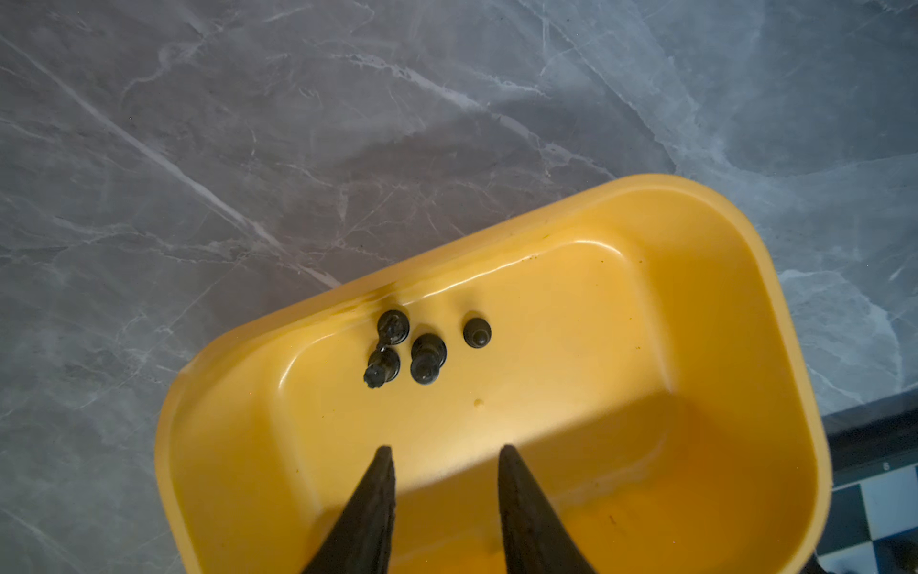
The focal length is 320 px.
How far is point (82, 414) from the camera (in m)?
0.18
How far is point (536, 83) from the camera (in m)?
0.18
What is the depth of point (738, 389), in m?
0.15
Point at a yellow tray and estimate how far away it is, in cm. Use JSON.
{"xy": [639, 371], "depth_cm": 18.5}
